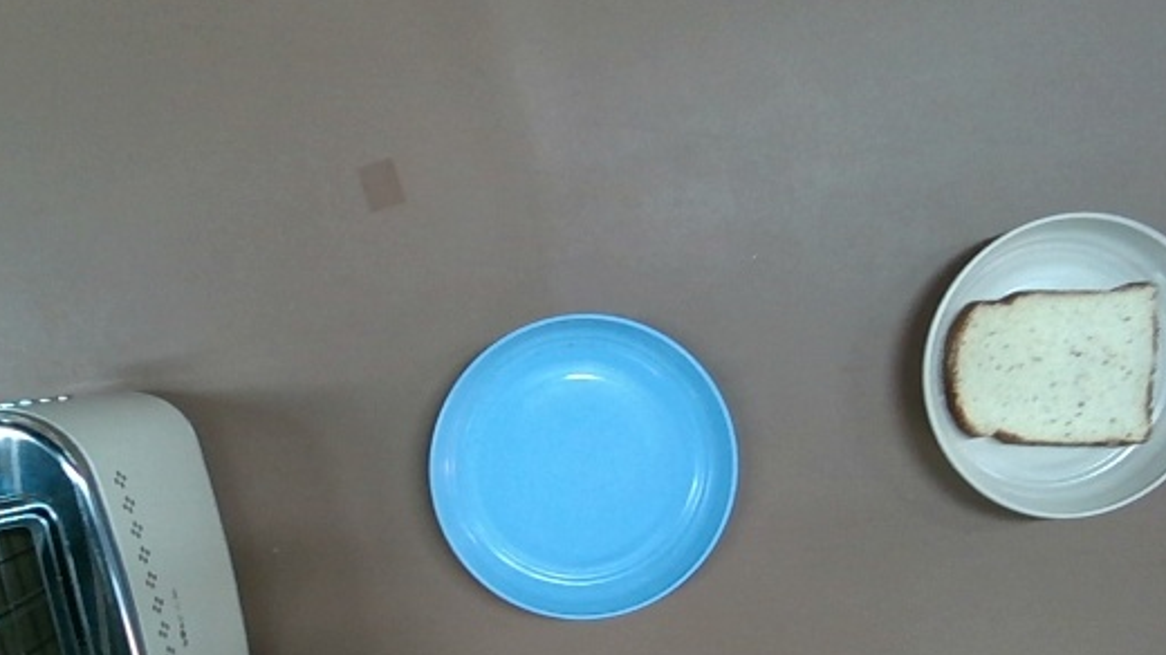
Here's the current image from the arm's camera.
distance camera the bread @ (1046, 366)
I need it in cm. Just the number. 56.3
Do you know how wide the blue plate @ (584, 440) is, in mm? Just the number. 199
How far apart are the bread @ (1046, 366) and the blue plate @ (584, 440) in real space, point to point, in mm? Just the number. 305
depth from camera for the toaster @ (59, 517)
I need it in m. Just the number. 0.397
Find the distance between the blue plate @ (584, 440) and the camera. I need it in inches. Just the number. 22.6
